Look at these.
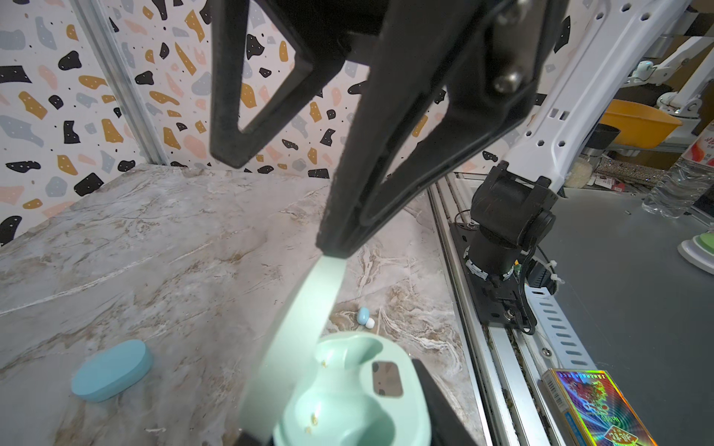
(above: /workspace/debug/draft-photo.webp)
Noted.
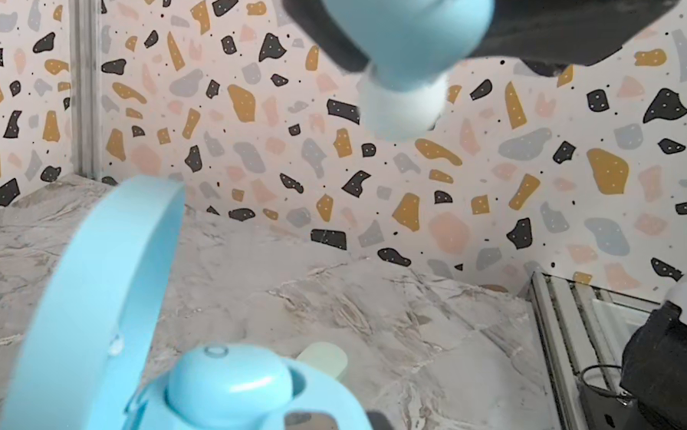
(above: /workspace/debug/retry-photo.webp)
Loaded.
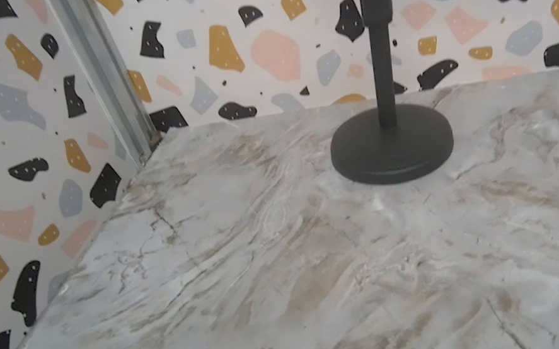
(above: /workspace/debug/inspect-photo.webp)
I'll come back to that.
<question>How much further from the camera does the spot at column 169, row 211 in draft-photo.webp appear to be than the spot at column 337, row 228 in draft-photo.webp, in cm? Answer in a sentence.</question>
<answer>The spot at column 169, row 211 in draft-photo.webp is farther from the camera than the spot at column 337, row 228 in draft-photo.webp by 41.3cm.</answer>
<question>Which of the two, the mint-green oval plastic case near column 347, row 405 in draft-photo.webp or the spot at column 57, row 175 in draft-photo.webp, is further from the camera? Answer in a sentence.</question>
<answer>Of the two, the mint-green oval plastic case near column 347, row 405 in draft-photo.webp and the spot at column 57, row 175 in draft-photo.webp, the farther is the spot at column 57, row 175 in draft-photo.webp.</answer>
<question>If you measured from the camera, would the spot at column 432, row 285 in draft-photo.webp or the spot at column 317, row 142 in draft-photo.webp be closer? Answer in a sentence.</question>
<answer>Of the two, the spot at column 432, row 285 in draft-photo.webp and the spot at column 317, row 142 in draft-photo.webp, the one nearest the camera is the spot at column 432, row 285 in draft-photo.webp.</answer>
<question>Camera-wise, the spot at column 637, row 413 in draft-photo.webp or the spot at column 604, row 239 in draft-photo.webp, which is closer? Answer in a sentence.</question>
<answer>Between the spot at column 637, row 413 in draft-photo.webp and the spot at column 604, row 239 in draft-photo.webp, the one more in the foreground is the spot at column 637, row 413 in draft-photo.webp.</answer>
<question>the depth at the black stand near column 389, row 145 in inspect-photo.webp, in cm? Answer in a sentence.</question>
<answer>Relative to the camera, the black stand near column 389, row 145 in inspect-photo.webp sits at a depth of 37.0cm.</answer>
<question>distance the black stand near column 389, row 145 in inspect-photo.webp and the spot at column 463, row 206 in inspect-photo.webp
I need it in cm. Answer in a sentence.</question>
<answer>The distance separating the black stand near column 389, row 145 in inspect-photo.webp and the spot at column 463, row 206 in inspect-photo.webp is roughly 9.0cm.</answer>
